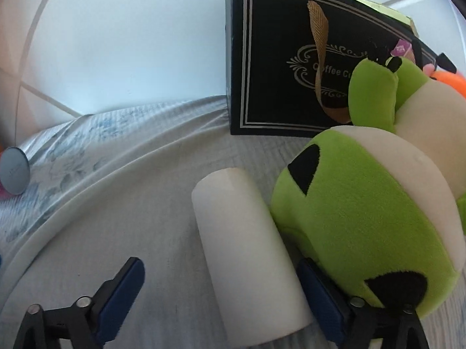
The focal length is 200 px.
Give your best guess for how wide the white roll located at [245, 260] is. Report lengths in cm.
4.2
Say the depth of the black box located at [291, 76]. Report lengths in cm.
16.0
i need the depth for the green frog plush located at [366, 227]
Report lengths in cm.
6.2
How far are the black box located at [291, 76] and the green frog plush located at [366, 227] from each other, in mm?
165
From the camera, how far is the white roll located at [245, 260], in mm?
93
